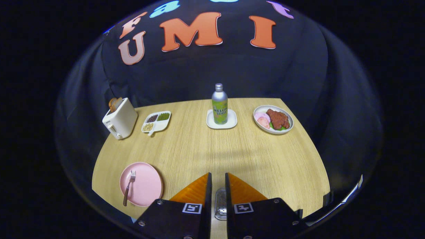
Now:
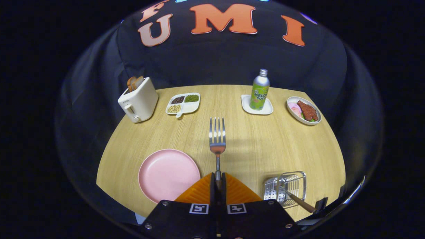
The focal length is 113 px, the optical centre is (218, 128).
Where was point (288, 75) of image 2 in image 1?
[260, 82]
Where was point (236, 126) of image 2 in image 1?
[198, 142]
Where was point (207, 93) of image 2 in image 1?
[178, 111]
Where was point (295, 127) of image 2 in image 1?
[260, 138]
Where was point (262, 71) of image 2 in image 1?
[217, 86]
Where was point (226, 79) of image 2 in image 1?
[198, 94]
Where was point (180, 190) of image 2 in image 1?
[150, 197]
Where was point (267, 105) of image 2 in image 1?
[232, 118]
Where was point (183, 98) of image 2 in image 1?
[156, 116]
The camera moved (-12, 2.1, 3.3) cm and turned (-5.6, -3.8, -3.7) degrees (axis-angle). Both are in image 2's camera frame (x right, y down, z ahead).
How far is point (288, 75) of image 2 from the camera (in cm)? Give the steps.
Match in image 1: (260, 82)
Lens distortion: too large to triangulate
Depth ≈ 53.5 cm
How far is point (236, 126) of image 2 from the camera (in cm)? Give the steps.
Match in image 1: (198, 142)
Lens distortion: small
With the camera's turn undone = (198, 142) rotated by (5.6, 3.8, 3.7) degrees = (205, 130)
Parallax in x = 205 - 236 = -31 px
Pixels from centre = 205 - 218 = -13 px
Depth = (focal length * move right - pixels from centre * move ahead) / parallax = (113 * (-12) - (-13) * 3.3) / (-31) = (-1356 - (-42.9)) / (-31) = -1313.1 / (-31) = 42.4 cm
